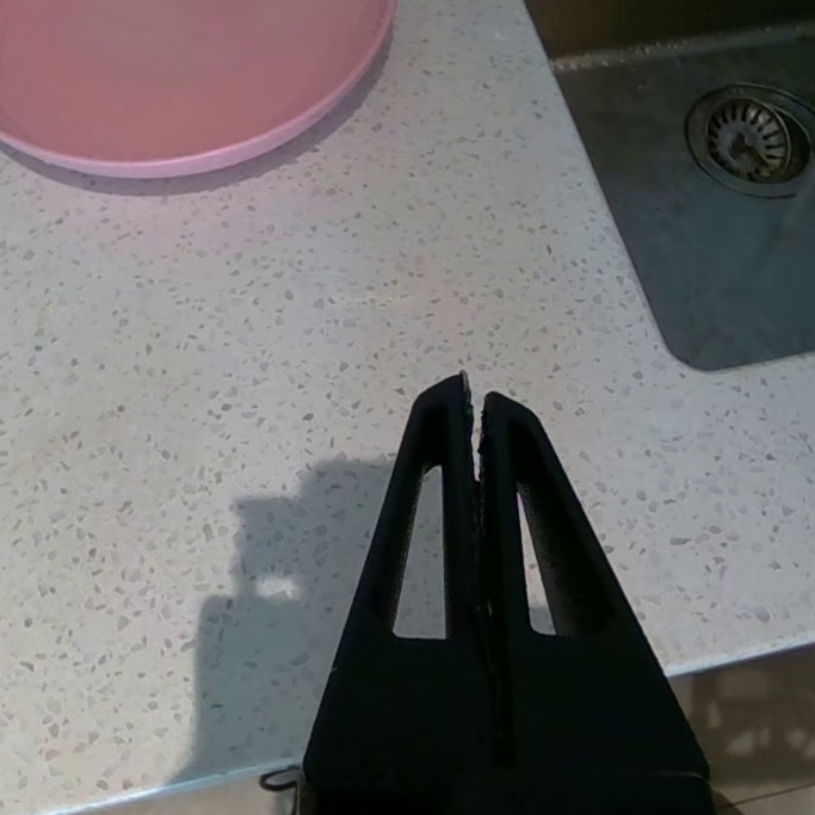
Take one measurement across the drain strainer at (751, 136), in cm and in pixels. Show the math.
Actual size ≈ 10.4 cm
Opposite edges: (696, 104), (804, 168)
Size in pixels = √((804 - 696)² + (168 - 104)²) = 126 px
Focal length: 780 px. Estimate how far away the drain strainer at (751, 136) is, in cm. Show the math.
Depth = focal length × actual size / size in pixels = 780 × 10.4 / 126 = 64.4 cm
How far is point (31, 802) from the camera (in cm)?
23.2
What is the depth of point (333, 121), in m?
0.339
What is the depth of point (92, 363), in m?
0.289
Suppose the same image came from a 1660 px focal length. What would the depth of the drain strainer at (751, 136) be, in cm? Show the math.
Depth = focal length × actual size / size in pixels = 1660 × 10.4 / 126 = 137.0 cm
